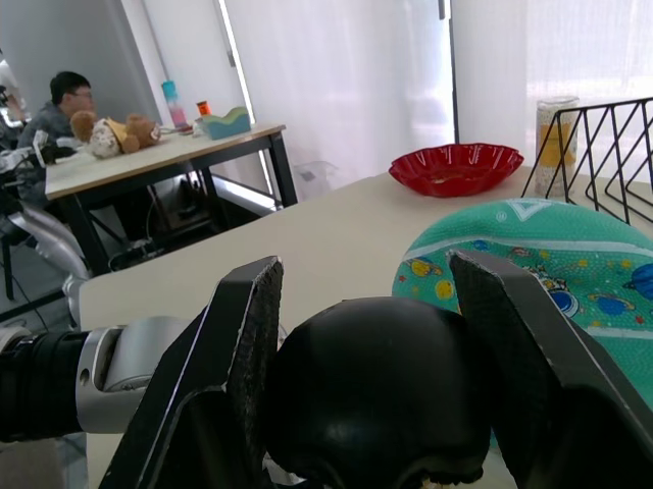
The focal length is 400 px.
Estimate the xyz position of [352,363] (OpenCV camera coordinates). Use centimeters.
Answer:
(0.5, 2.1, 7.0)

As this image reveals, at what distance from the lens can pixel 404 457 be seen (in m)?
0.060

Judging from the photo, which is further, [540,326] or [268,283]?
[268,283]

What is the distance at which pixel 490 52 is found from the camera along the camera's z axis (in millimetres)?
833

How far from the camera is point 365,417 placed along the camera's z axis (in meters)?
0.063

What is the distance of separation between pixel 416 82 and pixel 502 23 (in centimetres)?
26.1

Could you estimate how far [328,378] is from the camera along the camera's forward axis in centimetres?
6.9

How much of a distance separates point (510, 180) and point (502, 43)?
31.7 centimetres

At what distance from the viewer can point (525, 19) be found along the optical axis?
74.8 cm

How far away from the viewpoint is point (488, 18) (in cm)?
81.3

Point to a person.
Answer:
(66, 96)

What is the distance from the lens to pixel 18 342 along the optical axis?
24.0 centimetres

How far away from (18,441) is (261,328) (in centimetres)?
25.2

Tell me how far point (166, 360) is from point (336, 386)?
1.09 inches

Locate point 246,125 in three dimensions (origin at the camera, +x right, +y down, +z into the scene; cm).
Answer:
(-29.0, -42.5, 147.3)

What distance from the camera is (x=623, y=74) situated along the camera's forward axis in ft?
2.102

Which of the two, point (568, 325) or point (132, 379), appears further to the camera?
point (132, 379)

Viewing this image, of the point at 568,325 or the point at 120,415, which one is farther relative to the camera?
the point at 120,415
